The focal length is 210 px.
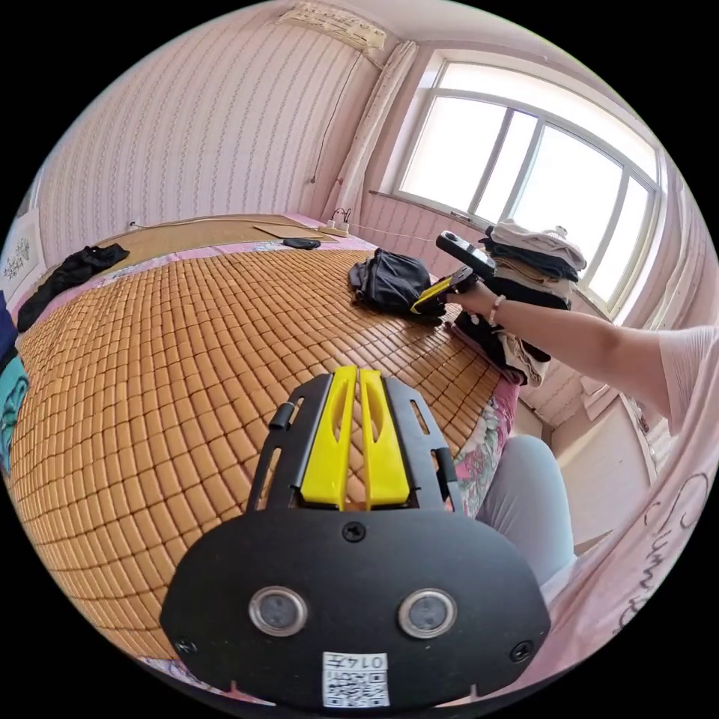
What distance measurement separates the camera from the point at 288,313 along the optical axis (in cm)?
41.0

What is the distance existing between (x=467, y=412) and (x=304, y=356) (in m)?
0.295

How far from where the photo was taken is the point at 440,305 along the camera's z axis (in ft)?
1.612

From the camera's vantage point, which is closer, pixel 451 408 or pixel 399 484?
pixel 399 484

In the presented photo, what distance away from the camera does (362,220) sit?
1.689 meters

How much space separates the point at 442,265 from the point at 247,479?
1.681m

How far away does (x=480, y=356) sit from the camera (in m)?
0.499

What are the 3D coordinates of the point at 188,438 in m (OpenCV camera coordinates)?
(-0.200, 0.083, 0.186)

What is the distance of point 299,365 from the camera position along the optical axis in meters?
0.312

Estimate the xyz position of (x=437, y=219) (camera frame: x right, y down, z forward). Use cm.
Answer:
(57.5, -110.5, 130.8)

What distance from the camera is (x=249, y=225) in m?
0.963

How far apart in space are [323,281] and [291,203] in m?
1.566

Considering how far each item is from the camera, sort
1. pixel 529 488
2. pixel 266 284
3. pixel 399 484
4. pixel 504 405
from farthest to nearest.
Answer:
pixel 266 284, pixel 504 405, pixel 529 488, pixel 399 484

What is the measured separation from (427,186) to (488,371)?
6.068 ft

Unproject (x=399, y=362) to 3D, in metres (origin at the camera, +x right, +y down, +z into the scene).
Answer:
(0.071, -0.008, 0.388)

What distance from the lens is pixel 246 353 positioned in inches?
12.01

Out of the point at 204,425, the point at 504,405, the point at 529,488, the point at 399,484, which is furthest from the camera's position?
the point at 504,405

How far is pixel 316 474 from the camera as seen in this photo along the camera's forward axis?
66mm

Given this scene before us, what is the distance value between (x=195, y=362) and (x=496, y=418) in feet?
1.769

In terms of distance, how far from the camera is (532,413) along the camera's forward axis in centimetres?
130.3

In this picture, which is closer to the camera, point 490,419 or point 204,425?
point 204,425

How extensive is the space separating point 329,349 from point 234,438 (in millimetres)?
207
